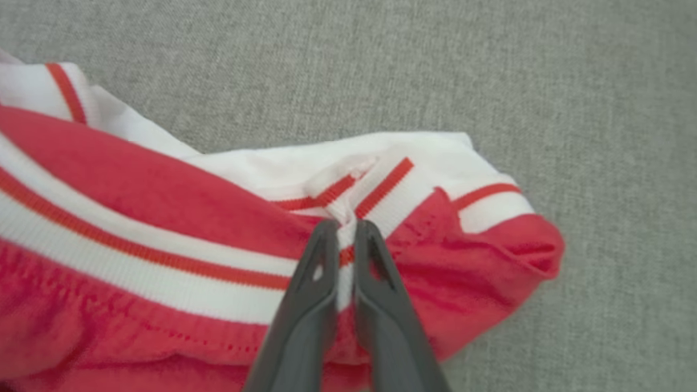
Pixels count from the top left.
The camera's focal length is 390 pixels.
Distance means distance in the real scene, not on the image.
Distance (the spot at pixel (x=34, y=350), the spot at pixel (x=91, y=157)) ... 1.7 in.
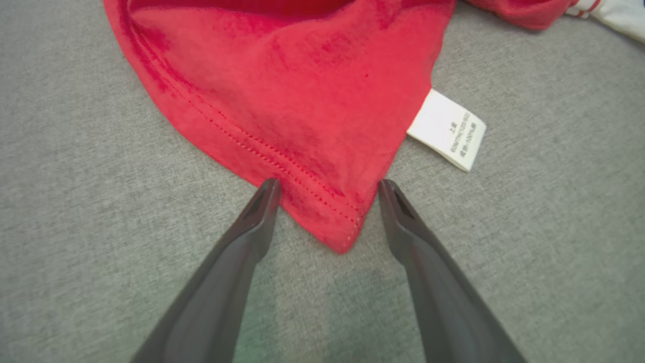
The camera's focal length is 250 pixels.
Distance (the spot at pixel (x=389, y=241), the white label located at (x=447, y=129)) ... 2.2 in.
